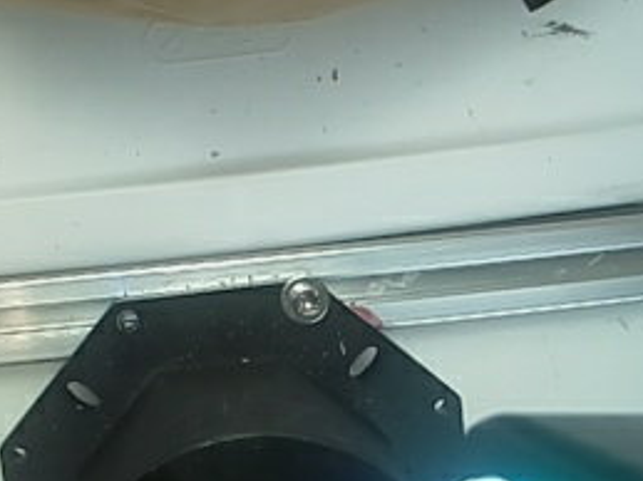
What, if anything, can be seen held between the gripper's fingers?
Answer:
No gripper fingers are visible, and nothing can be seen being held.
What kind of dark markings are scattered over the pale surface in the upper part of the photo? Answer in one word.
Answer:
Specks
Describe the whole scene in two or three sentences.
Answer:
A black angular plate with several holes and slots sits at the bottom of the view, in front of a shiny silver metal rail that runs across the picture. Behind it is a pale, whitish surface with dark marks on it, and something tan shows at the top left. A bluish glow is visible near the bottom right.
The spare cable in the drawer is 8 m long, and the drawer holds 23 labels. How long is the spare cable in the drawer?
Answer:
The spare cable is 8 m long.
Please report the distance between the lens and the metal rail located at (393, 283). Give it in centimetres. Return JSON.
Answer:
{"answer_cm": 29.8}
